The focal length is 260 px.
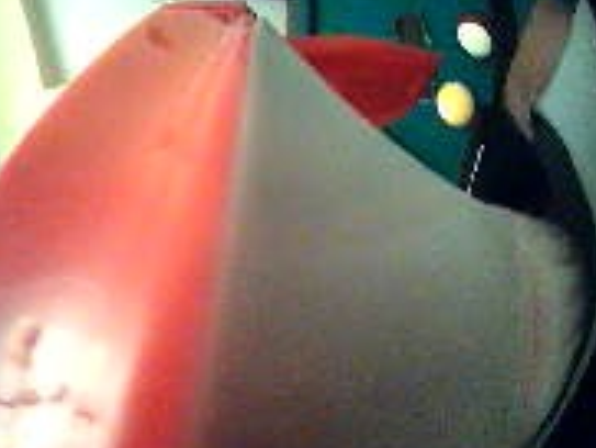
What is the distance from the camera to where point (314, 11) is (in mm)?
579

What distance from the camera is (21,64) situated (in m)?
1.172

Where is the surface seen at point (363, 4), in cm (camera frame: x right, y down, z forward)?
(17.7, -41.6, 42.0)

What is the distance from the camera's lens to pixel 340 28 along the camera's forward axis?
0.513m

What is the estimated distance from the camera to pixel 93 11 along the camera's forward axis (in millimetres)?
1342

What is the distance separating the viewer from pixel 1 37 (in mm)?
864

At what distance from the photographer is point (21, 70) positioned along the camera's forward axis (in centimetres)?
121.3

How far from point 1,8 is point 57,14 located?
654mm

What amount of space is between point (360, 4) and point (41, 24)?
3126mm

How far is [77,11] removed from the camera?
125.9 centimetres

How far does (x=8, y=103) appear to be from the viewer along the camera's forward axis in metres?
1.322

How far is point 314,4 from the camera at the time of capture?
56.5cm

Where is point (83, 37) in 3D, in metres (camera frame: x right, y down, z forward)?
(-1.952, -1.878, 1.455)

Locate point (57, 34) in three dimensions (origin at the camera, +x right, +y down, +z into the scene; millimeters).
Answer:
(-2240, -1945, 1295)
